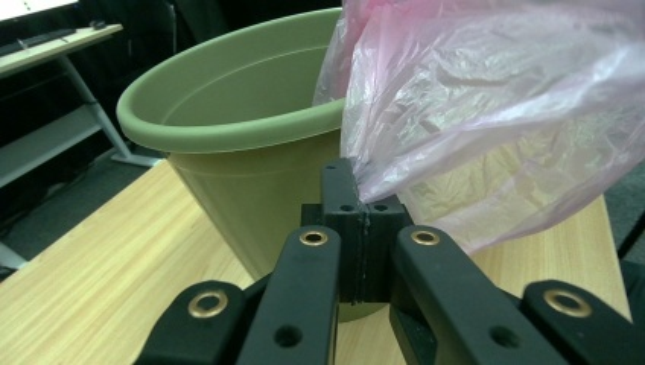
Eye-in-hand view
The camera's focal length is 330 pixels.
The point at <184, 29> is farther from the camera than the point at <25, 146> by 0.239 m.
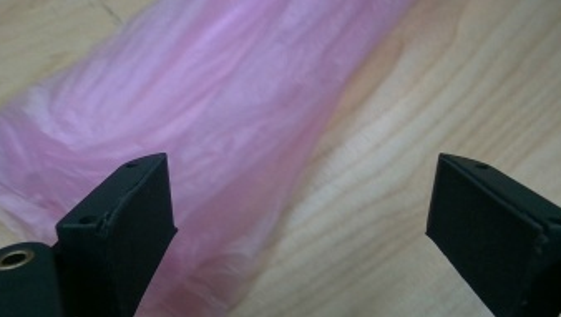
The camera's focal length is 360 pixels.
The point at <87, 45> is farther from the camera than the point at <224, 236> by 0.063 m.
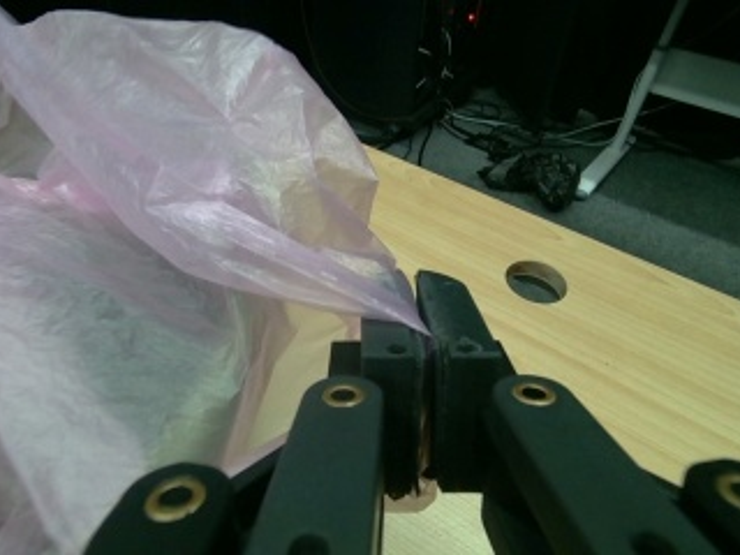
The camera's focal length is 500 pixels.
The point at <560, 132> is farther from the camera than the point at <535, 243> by 1.393 m.
